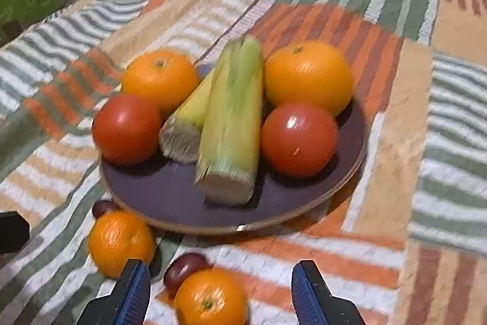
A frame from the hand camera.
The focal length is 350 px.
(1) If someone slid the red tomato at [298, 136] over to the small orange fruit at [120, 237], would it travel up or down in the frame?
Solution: Down.
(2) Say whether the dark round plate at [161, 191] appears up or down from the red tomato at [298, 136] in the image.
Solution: Down.
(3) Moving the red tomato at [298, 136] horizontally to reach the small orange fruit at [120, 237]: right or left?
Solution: Left.
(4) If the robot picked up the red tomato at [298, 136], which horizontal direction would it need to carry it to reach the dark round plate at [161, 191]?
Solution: Left.
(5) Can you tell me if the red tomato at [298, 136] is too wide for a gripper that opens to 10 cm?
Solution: No.
